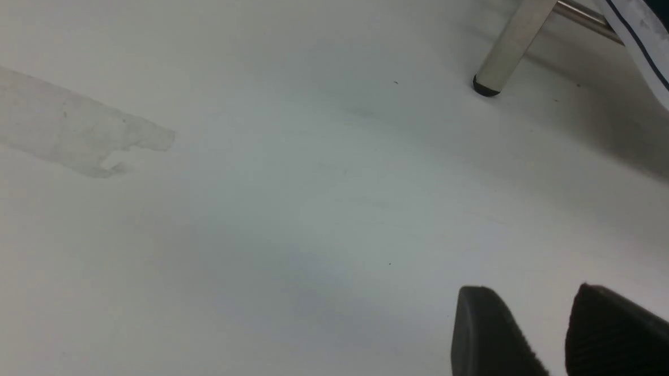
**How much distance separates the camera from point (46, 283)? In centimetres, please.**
Point (46, 283) is at a depth of 19.2 cm.

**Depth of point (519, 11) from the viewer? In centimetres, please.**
Measured from the camera, point (519, 11) is 33.8 cm away.

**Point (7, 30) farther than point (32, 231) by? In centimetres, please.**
The front-to-back separation from point (32, 231) back to point (7, 30) is 6.7 cm.

